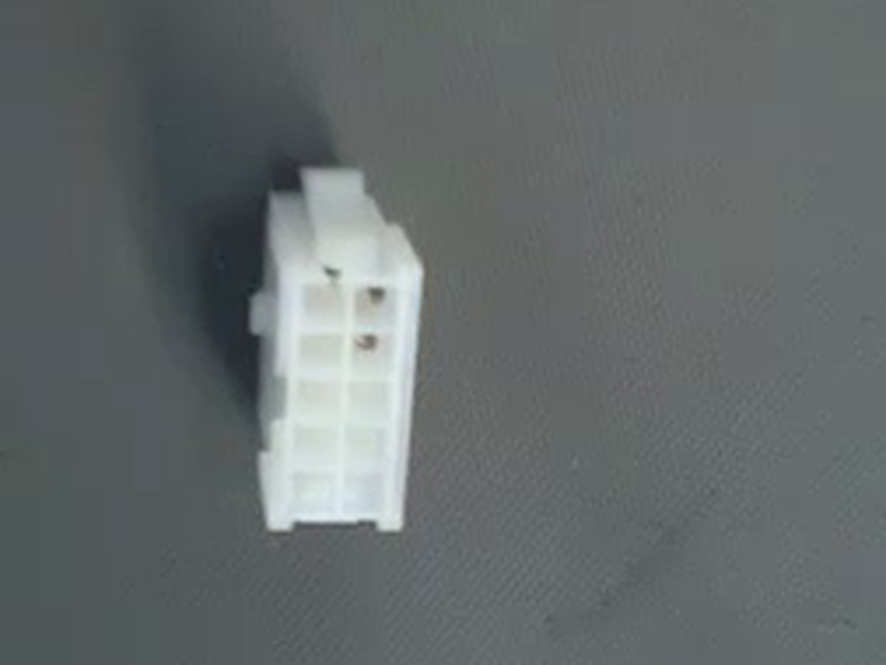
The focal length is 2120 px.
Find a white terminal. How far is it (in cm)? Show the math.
Pixel: (341, 362)
Opposite edges: (336, 169), (336, 523)
Apparent size = 523 - 169 = 354 px
Physical size ~ 3.2 cm
Distance from the camera = focal length * physical size / apparent size = 2120 * 3.2 / 354 = 19.2 cm
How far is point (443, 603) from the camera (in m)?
0.21
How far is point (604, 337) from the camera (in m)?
0.20
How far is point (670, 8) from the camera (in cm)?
19.0
